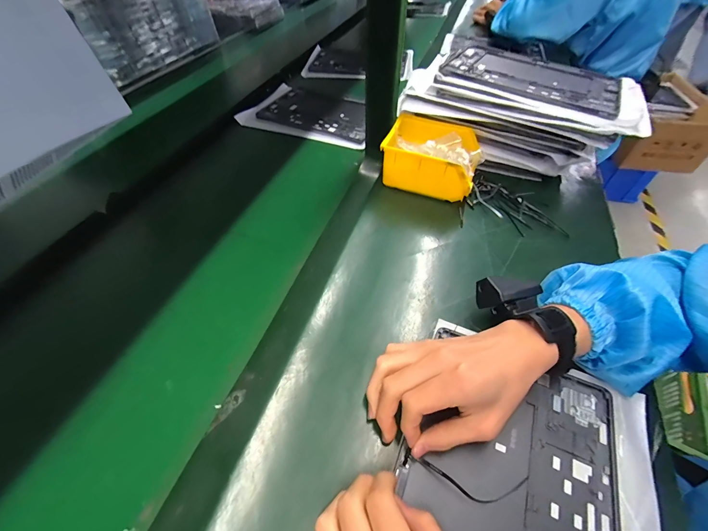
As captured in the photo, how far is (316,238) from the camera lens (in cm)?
44.1

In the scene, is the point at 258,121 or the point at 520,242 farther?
the point at 258,121

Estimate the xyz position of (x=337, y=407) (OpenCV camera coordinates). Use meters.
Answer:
(-0.016, 0.136, 0.295)

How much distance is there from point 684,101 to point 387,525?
6.951 feet

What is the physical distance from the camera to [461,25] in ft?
3.628

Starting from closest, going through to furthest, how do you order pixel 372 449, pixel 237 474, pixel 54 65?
pixel 237 474 < pixel 372 449 < pixel 54 65

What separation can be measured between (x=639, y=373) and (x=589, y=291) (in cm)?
8.4

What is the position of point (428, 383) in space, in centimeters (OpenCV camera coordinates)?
(5.8, 9.2, 23.9)

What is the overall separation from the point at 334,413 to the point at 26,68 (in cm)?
58.3

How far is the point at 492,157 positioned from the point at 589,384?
1.178 ft

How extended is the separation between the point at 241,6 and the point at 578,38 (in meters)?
1.071

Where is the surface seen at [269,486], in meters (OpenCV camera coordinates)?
(-0.070, 0.181, 0.251)

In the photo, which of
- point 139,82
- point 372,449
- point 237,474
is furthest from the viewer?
point 139,82

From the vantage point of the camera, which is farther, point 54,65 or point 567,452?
point 54,65

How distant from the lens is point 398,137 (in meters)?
0.463

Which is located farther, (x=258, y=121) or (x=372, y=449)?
(x=258, y=121)

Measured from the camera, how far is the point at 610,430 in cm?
27.6

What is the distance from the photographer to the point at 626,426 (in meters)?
0.281

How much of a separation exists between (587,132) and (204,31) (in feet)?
3.374

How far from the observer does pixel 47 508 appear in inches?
9.60

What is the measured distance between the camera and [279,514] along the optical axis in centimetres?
24.2

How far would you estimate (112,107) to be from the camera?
1.480 feet

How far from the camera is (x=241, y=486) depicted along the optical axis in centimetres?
24.7
